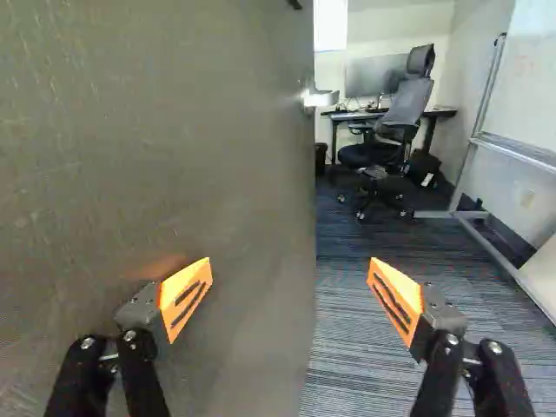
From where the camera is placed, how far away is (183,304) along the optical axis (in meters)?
0.141

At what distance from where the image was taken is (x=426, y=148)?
2573mm

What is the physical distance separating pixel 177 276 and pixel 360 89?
2.880 metres

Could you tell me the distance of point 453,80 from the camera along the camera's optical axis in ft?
6.876

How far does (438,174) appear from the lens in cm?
232.7

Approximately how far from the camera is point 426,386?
0.082 metres

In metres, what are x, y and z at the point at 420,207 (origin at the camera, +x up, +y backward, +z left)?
(0.096, -1.922, -1.264)

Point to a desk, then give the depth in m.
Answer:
[433, 111], 2.139 m

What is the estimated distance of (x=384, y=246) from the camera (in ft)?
4.864

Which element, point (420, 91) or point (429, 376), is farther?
point (420, 91)

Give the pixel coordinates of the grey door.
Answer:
[164, 155]

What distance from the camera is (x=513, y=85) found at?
103.0 centimetres

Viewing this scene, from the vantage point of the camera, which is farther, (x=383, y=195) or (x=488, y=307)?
(x=383, y=195)

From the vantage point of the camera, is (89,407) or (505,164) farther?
(505,164)

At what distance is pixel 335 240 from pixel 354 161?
66.3 centimetres

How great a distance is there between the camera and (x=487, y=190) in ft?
5.323

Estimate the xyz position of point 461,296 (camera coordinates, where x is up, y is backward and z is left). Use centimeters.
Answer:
(-42.4, -108.0, -94.3)

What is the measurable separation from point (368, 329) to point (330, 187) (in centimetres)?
176.6

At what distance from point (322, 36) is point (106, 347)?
3.030 metres

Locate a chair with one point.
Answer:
(400, 130)
